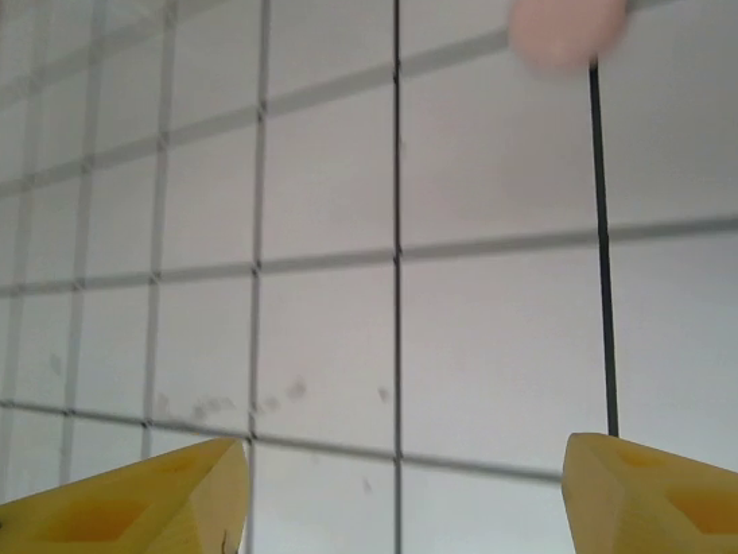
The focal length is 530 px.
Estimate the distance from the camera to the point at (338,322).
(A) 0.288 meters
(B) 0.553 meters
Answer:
A
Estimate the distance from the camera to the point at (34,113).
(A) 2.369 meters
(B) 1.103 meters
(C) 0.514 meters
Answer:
C
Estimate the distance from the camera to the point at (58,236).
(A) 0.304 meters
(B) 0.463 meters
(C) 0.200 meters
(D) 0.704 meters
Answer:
B
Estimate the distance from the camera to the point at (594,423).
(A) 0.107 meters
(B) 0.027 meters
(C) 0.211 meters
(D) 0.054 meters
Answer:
C
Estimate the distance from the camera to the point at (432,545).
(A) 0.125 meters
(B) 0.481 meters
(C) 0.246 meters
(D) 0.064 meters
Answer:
C
